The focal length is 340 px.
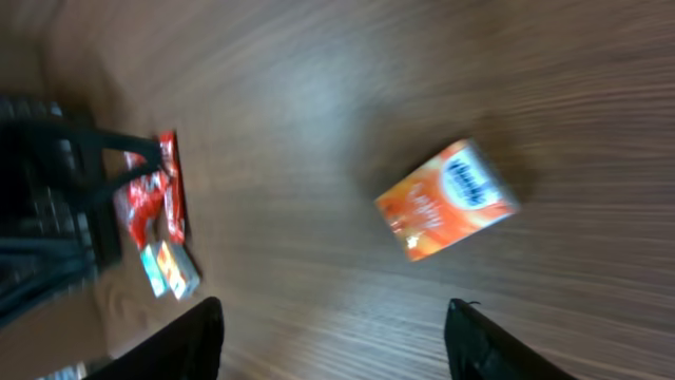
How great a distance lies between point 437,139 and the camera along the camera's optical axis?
0.24 m

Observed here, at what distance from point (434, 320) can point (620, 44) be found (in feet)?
0.68

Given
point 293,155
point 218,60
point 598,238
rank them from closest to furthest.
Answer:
point 598,238 < point 293,155 < point 218,60

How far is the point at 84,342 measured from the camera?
859mm

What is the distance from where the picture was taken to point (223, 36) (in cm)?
36.2

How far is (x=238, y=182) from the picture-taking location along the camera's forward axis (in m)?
0.39

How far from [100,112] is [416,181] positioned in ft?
2.09

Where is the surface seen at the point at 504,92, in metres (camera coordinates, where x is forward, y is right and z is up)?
(0.205, 0.103, 0.058)

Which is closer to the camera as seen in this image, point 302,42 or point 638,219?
point 638,219

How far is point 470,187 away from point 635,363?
131mm

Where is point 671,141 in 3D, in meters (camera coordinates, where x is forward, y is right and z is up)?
(0.164, 0.163, 0.023)

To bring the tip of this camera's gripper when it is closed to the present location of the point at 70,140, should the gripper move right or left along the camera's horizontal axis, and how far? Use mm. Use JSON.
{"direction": "left", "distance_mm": 159}

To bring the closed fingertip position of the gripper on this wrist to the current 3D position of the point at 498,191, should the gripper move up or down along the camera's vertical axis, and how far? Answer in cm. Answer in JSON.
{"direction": "up", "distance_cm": 3.4}

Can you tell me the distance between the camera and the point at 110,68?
558 mm

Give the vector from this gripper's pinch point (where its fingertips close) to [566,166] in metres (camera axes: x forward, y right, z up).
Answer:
(0.097, 0.132, 0.048)

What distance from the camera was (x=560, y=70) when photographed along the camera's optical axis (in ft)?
0.61

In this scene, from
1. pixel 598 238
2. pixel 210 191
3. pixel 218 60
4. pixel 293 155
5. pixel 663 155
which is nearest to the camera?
pixel 663 155

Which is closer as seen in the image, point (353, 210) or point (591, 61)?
point (591, 61)

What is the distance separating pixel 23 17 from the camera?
2.254ft

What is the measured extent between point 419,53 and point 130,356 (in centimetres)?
23.2

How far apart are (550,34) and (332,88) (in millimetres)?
155

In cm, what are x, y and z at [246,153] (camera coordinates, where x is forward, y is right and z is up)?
(37.1, -9.5, 3.9)

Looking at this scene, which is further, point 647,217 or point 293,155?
point 293,155

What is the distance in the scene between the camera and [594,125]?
0.18 m

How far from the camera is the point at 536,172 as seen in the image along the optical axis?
20.2 cm

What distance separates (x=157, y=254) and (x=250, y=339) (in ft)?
0.67

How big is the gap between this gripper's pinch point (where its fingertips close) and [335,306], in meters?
0.24
